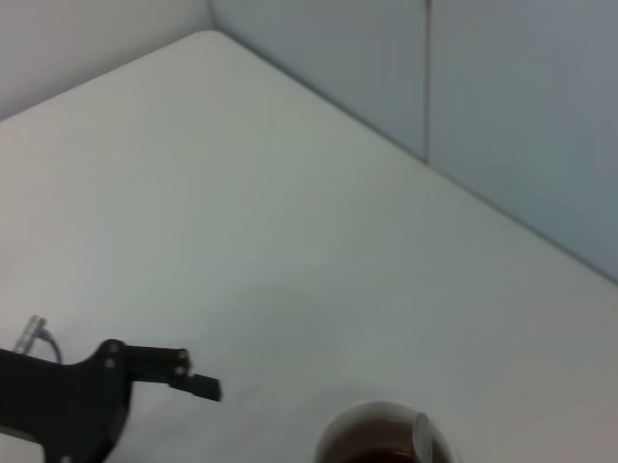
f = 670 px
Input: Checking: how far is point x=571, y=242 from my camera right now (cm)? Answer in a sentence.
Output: Point x=571, y=242 appears at a camera distance of 53.4 cm.
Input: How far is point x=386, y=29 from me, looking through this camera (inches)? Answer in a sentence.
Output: Along the camera's viewing axis, point x=386, y=29 is 22.6 in out.
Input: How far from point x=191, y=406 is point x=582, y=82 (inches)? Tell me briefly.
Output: Straight-line distance, point x=582, y=82 to point x=191, y=406: 13.7 in.
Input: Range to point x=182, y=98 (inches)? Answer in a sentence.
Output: Relative to the camera, point x=182, y=98 sits at a depth of 29.8 in.
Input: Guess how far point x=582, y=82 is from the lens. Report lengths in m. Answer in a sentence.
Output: The range from the camera to point x=582, y=82 is 0.440 m.
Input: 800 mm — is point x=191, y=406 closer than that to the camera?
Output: yes
